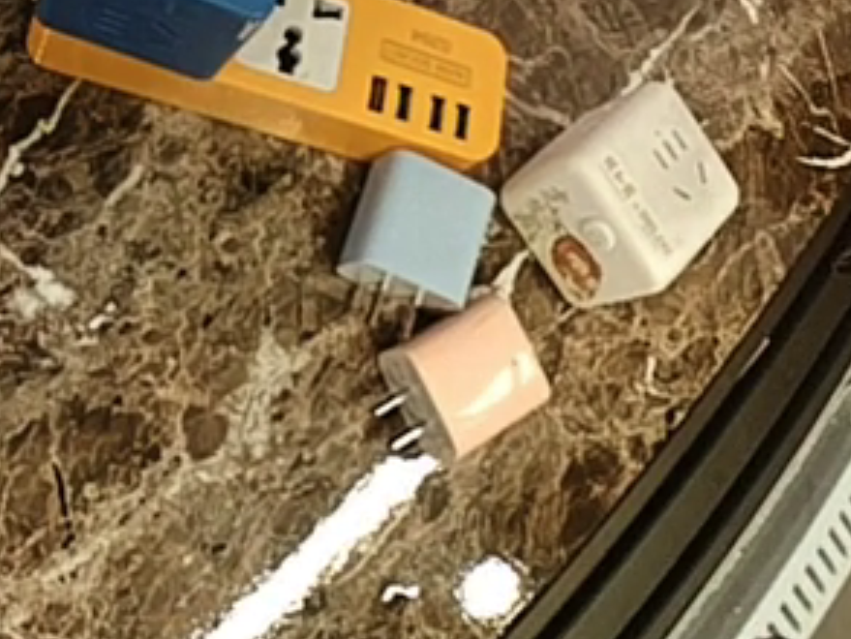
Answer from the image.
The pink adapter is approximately 1.9 in in width.
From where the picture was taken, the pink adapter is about 12.4 in away.
